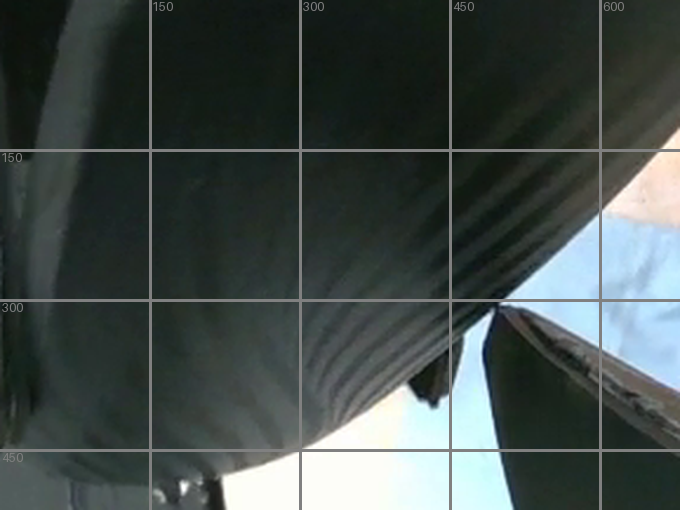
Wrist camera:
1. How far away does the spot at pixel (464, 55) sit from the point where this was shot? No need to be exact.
81 mm
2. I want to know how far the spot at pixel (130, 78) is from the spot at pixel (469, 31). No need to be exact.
27 mm
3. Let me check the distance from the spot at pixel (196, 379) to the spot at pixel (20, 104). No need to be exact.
95 mm
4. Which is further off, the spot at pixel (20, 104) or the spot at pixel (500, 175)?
the spot at pixel (20, 104)
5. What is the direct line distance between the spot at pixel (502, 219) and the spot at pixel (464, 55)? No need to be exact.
23 mm
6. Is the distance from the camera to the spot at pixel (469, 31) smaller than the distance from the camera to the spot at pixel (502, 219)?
yes
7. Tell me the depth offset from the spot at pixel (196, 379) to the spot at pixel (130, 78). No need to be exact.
-39 mm
